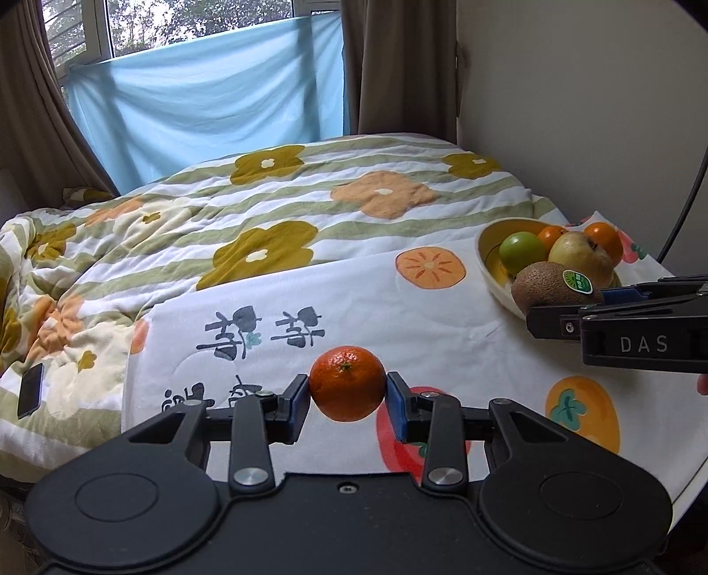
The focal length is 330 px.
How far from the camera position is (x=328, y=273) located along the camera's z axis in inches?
15.14

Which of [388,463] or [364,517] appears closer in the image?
[364,517]

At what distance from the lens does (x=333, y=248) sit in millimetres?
697

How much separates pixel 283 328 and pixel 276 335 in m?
0.010

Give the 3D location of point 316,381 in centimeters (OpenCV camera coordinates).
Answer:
(-1.4, 3.2, 13.9)

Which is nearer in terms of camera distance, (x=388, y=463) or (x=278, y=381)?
(x=388, y=463)

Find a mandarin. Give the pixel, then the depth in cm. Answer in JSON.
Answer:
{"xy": [348, 382], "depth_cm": 13.5}

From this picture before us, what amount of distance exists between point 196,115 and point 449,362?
1.527 meters

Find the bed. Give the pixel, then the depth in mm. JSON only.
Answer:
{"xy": [265, 199], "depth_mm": 910}

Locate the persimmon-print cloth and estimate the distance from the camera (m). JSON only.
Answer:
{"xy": [398, 319], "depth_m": 0.329}

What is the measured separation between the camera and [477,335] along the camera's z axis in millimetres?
308

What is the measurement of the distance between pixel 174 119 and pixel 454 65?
129.9cm

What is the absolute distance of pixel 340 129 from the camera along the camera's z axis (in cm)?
149.5

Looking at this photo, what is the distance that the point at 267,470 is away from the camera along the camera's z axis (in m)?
0.064

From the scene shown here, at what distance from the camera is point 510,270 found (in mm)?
342

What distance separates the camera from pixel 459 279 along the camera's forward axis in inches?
14.41

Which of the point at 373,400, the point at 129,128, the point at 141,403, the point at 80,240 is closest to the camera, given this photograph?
the point at 373,400

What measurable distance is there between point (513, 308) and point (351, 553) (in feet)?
1.019

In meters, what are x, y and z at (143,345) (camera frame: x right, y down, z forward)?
(-0.225, 0.043, 0.311)

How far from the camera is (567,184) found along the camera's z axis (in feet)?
2.941
